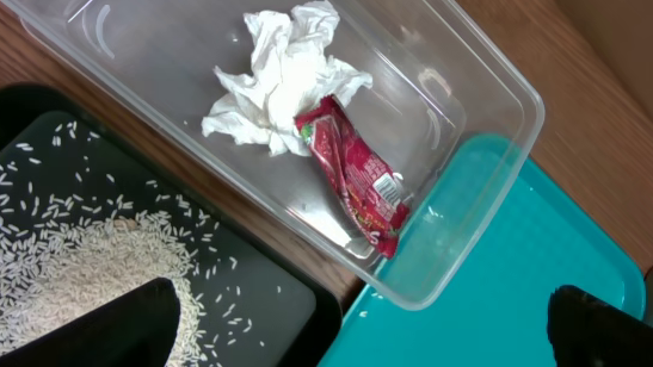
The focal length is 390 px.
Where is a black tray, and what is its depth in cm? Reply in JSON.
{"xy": [25, 109], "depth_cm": 26.0}
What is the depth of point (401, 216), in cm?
33.9
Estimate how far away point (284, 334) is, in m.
0.313
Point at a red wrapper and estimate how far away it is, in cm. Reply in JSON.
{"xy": [359, 175], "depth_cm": 31.1}
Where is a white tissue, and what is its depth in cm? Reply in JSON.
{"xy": [296, 78], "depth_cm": 27.5}
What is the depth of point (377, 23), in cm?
34.8
